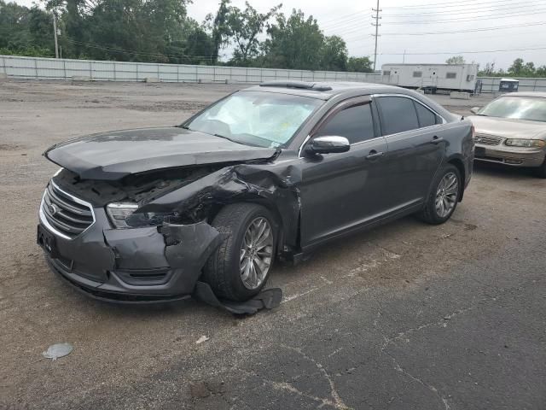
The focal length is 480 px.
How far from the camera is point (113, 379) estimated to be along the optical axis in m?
2.91

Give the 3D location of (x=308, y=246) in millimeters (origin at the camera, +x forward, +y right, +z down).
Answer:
(4320, 319, 373)

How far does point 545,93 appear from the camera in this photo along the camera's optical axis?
1089 centimetres

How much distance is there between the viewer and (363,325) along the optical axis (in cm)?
371

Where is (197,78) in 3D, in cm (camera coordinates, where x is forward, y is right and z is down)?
(5216, -821, -1377)

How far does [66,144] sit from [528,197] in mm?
7173

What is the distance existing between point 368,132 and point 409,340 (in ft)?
7.37

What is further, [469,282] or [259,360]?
[469,282]

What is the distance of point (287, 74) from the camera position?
57.9 metres

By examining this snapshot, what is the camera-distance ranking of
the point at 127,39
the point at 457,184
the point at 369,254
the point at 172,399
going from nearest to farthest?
the point at 172,399
the point at 369,254
the point at 457,184
the point at 127,39

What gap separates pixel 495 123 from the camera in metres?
9.85

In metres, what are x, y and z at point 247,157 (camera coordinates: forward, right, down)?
(3.96, -0.21, -0.39)

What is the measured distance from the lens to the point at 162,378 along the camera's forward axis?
294 cm

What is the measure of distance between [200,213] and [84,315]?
3.76 ft

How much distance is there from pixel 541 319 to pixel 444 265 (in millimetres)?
1165

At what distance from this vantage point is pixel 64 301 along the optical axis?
373 centimetres

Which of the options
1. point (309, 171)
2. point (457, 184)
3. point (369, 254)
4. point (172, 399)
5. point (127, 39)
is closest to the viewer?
point (172, 399)

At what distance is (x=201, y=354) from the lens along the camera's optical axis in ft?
10.5

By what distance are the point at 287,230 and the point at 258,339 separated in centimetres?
104

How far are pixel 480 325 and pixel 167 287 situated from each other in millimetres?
2440

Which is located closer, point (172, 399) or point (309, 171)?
point (172, 399)

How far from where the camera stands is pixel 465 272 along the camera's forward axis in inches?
189

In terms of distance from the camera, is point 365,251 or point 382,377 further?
point 365,251
